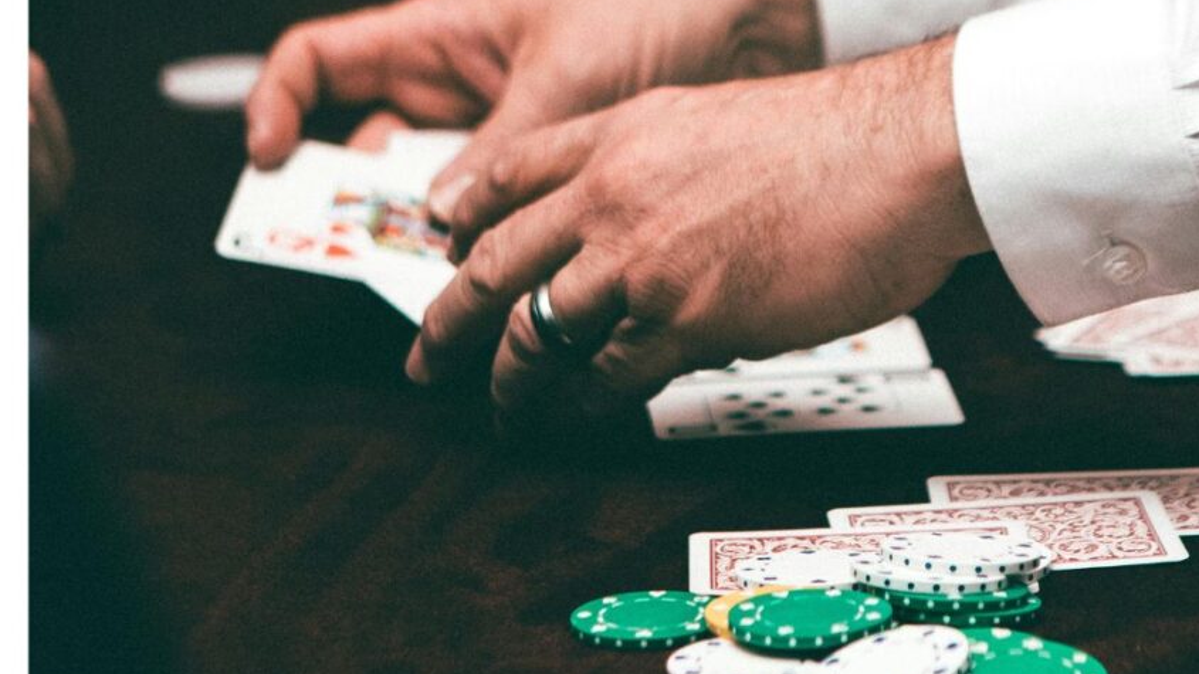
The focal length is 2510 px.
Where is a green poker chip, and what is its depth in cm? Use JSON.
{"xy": [957, 600], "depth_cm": 57.1}
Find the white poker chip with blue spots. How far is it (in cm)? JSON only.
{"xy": [965, 554], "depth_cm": 57.9}
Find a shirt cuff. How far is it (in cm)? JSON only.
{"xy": [1084, 151], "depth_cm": 62.5}
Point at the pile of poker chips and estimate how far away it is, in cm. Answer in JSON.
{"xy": [867, 633], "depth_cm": 56.2}
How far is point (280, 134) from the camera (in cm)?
82.8
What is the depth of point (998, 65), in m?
0.63
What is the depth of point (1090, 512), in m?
0.62
